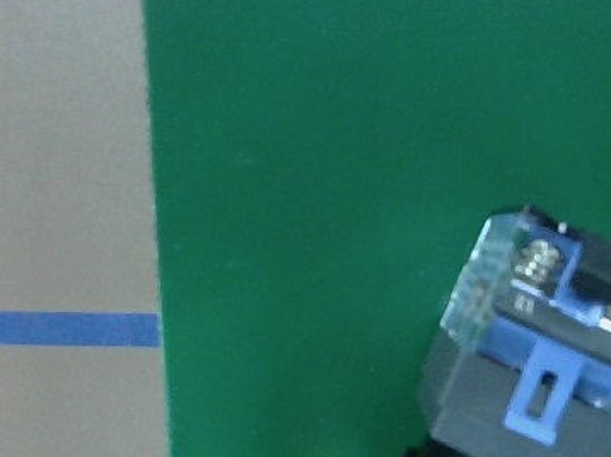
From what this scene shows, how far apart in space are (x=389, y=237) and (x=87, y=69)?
0.387 feet

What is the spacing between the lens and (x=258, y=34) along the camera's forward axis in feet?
0.502

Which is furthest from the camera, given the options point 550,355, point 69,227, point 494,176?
point 69,227

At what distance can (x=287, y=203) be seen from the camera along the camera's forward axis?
155 mm

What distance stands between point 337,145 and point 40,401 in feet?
0.462

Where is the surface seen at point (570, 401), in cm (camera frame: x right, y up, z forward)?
(4.2, -2.8, 12.2)

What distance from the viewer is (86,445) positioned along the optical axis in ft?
0.795

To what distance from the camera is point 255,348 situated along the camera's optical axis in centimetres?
15.9

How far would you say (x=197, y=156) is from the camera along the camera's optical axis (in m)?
0.157

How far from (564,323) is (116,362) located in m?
0.152

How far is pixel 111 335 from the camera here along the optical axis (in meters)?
0.237

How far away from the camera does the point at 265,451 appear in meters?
0.161

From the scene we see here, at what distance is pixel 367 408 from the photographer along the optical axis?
15.7cm

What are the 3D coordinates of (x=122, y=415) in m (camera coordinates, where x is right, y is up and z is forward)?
(-0.054, -0.056, 0.240)

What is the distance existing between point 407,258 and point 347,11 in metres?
0.048

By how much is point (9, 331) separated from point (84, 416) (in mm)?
33

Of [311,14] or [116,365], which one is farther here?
[116,365]

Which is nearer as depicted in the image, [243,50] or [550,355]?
[550,355]

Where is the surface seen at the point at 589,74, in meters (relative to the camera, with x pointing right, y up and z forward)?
(0.053, 0.029, 0.144)

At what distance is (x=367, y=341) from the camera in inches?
6.13

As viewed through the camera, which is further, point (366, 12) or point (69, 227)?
point (69, 227)

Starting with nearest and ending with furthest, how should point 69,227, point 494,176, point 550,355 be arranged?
point 550,355 → point 494,176 → point 69,227

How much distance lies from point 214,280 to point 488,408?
0.061 meters
